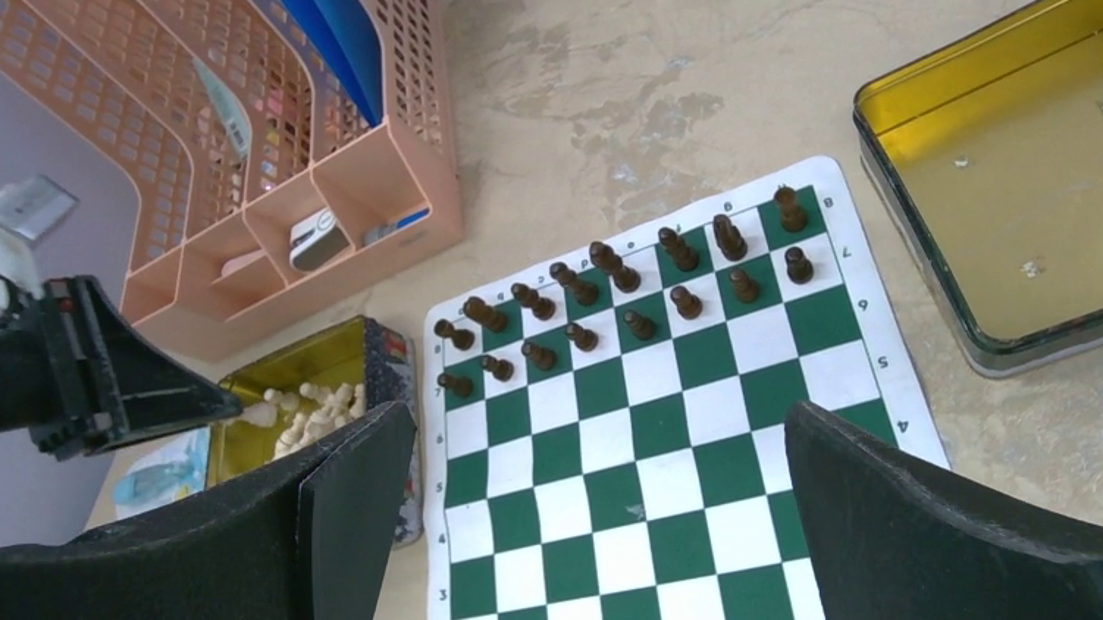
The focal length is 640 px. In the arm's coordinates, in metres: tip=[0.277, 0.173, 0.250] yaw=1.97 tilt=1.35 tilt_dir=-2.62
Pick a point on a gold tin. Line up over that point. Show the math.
Gold tin: pixel (1039, 130)
Going straight down, the gripper lands at: (804, 537)
Error right in the picture ≈ 0.158 m
Error up in the picture ≈ 0.210 m
Picture right, in the arm's axes = (cos(yaw), sin(yaw)) = (cos(1.97), sin(1.97)) = (-0.389, 0.921)
Picture up, in the arm's axes = (-sin(yaw), cos(yaw)) = (-0.921, -0.389)
Move = error right · picture right + error up · picture up = 0.158 · (-0.389, 0.921) + 0.210 · (-0.921, -0.389) = (-0.255, 0.064) m
New position = tip + move = (0.277, 0.173) + (-0.255, 0.064) = (0.022, 0.237) m
Distance to move = √((-0.255)² + 0.064²) = 0.263 m
Lined up before moving (within 0.02 m)? 0.263 ≥ 0.02, so no
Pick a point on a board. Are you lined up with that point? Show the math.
Board: pixel (620, 566)
Going straight down, the gripper lands at: (804, 537)
Error right in the picture ≈ -0.109 m
Error up in the picture ≈ -0.011 m
Picture right, in the arm's axes = (cos(yaw), sin(yaw)) = (cos(1.97), sin(1.97)) = (-0.389, 0.921)
Picture up, in the arm's axes = (-sin(yaw), cos(yaw)) = (-0.921, -0.389)
Move = error right · picture right + error up · picture up = -0.109 · (-0.389, 0.921) + (-0.011) · (-0.921, -0.389) = (0.053, -0.096) m
New position = tip + move = (0.277, 0.173) + (0.053, -0.096) = (0.330, 0.077) m
Distance to move = √(0.053² + (-0.096)²) = 0.110 m
Lined up (within 0.02 m)? 0.110 ≥ 0.02, so no
